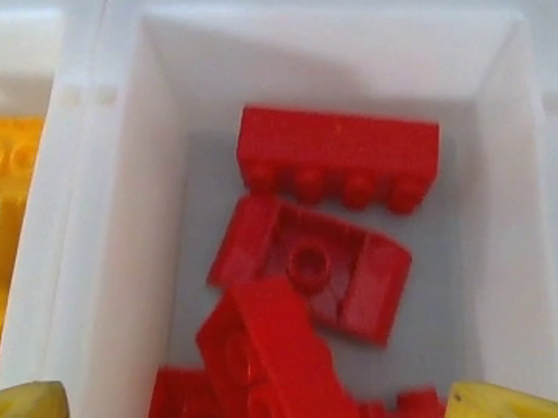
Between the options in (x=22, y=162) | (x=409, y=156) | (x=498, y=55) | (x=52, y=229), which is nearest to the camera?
(x=52, y=229)

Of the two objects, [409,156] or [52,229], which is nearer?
[52,229]

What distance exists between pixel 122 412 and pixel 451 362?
0.107m

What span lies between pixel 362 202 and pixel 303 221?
22mm

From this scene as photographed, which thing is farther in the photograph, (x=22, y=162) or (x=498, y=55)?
(x=22, y=162)

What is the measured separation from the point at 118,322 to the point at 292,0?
9.5cm

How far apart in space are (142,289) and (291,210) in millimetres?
55

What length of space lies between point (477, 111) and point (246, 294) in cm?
9.4

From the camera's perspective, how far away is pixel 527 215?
0.487ft

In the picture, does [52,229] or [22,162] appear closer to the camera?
[52,229]

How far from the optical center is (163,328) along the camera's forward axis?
0.655 feet

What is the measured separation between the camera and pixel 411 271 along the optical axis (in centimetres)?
21.2

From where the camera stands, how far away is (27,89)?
0.668ft

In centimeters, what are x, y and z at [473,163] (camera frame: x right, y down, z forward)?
(6.4, -1.5, 20.2)

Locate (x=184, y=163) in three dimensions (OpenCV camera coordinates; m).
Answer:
(-0.035, -0.017, 0.224)

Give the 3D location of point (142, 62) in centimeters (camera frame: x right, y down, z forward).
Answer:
(-3.7, -4.0, 16.2)

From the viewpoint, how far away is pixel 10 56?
0.604ft

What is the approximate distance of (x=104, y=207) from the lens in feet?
0.472

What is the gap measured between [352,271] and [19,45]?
0.407ft

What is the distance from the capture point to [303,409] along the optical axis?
0.511ft

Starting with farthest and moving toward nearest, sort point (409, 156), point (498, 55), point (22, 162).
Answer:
1. point (22, 162)
2. point (409, 156)
3. point (498, 55)

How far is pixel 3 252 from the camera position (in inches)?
7.86

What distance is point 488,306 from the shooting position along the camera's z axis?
0.593ft
